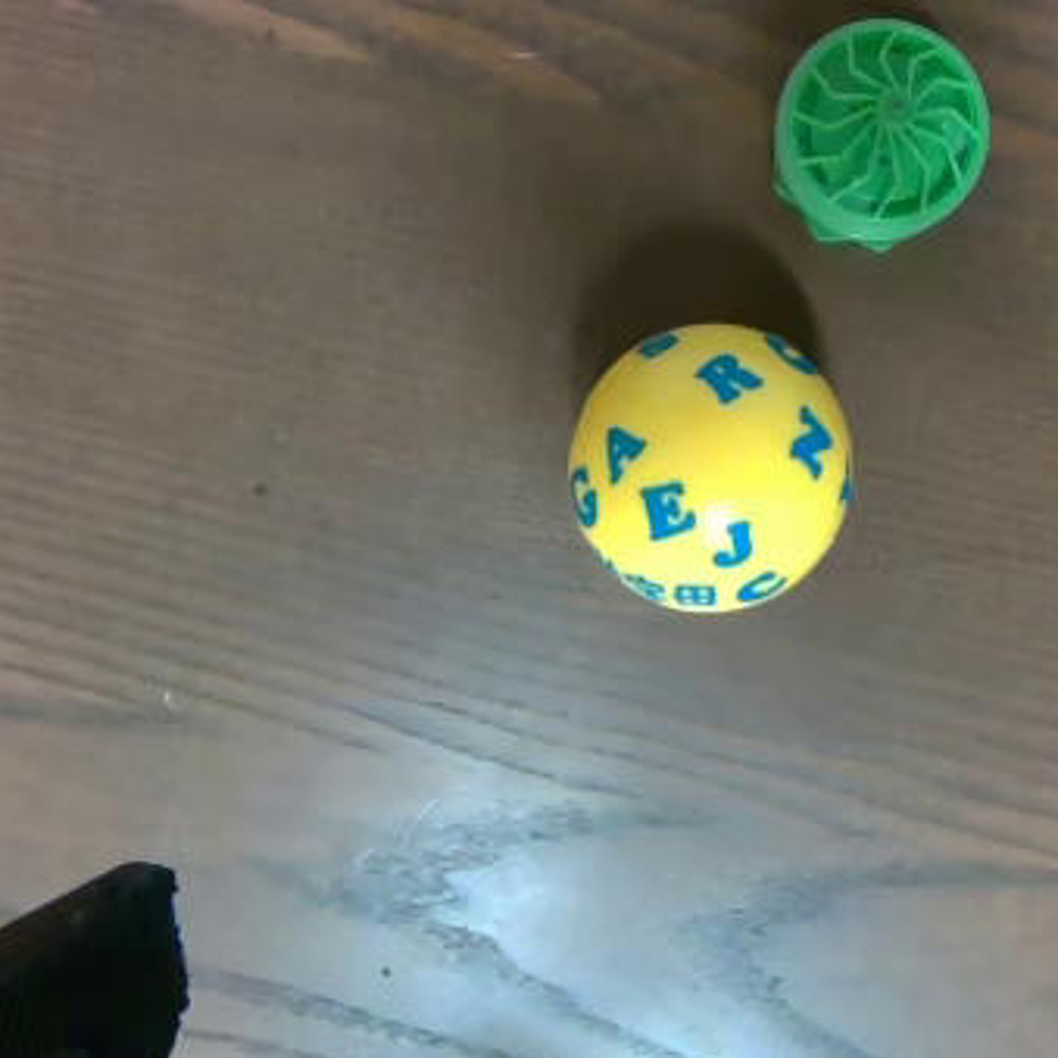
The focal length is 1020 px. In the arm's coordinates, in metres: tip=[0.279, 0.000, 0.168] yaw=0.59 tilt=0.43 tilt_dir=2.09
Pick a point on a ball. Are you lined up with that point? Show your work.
Ball: at (710, 466)
Going straight down, the gripper lands at: (625, 667)
Offset right in the picture: about 0.017 m
Offset up in the picture: about 0.050 m
Picture right, in the arm's axes = (cos(yaw), sin(yaw)) = (cos(0.59), sin(0.59)) = (0.831, 0.556)
Picture up, in the arm's axes = (-sin(yaw), cos(yaw)) = (-0.556, 0.831)
Move = offset right * picture right + offset up * picture up = 0.017 * (0.831, 0.556) + 0.050 * (-0.556, 0.831) = (-0.014, 0.051) m
Goal = tip + move = (0.279, 0.000) + (-0.014, 0.051) = (0.265, 0.051) m
Distance to move = sqrt((-0.014)^2 + 0.051^2) = 0.053 m
Lined up (within 0.02 m)? 0.053 >= 0.02, so no
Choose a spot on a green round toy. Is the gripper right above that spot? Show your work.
Green round toy: at (881, 120)
Going straight down, the gripper lands at: (625, 667)
Offset right in the picture: about 0.060 m
Offset up in the picture: about 0.136 m
Picture right, in the arm's axes = (cos(yaw), sin(yaw)) = (cos(0.59), sin(0.59)) = (0.831, 0.556)
Picture up, in the arm's axes = (-sin(yaw), cos(yaw)) = (-0.556, 0.831)
Move = offset right * picture right + offset up * picture up = 0.060 * (0.831, 0.556) + 0.136 * (-0.556, 0.831) = (-0.026, 0.146) m
Goal = tip + move = (0.279, 0.000) + (-0.026, 0.146) = (0.253, 0.146) m
Distance to move = sqrt((-0.026)^2 + 0.146^2) = 0.148 m
Lined up (within 0.02 m)? 0.148 >= 0.02, so no
